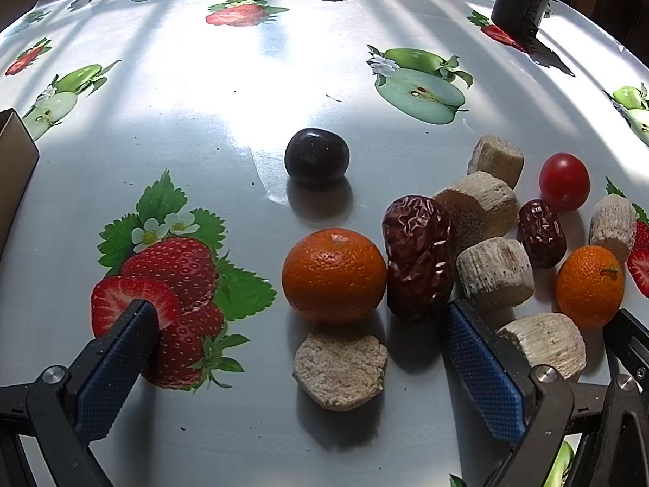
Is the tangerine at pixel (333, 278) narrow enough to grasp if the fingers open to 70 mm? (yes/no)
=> yes
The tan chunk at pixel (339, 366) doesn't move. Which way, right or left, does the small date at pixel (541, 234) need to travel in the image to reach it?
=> left
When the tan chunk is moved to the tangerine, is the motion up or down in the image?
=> up
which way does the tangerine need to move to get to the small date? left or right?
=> right
